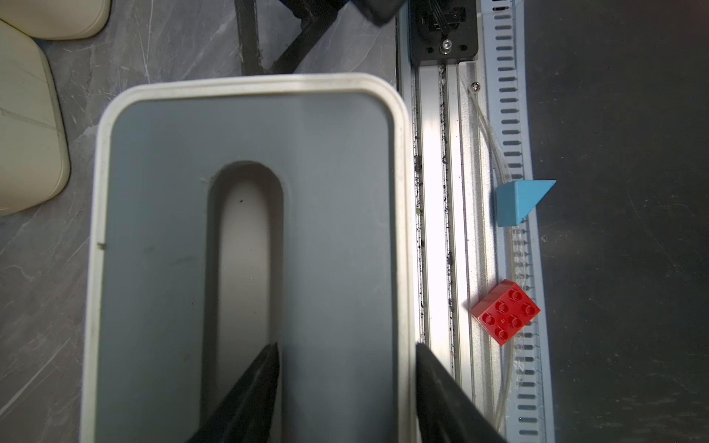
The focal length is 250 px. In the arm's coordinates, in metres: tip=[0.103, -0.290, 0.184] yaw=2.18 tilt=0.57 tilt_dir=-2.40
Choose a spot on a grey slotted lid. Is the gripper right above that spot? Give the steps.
Grey slotted lid: pixel (336, 192)
Where the gripper would land: (347, 358)
Gap right in the picture ≈ -0.002 m
Gap up in the picture ≈ 0.059 m
Picture right, in the arm's axes = (cos(yaw), sin(yaw)) = (cos(2.18), sin(2.18)) = (-0.572, 0.820)
Picture up, in the arm's axes = (-sin(yaw), cos(yaw)) = (-0.820, -0.572)
Move = gap right × picture right + gap up × picture up = -0.002 × (-0.572, 0.820) + 0.059 × (-0.820, -0.572) = (-0.047, -0.035) m
Goal = tip + move = (0.103, -0.290) + (-0.047, -0.035) = (0.056, -0.325) m
Length of the move = √((-0.047)² + (-0.035)²) = 0.059 m
Lined up (within 0.02 m)? 0.059 ≥ 0.02, so no
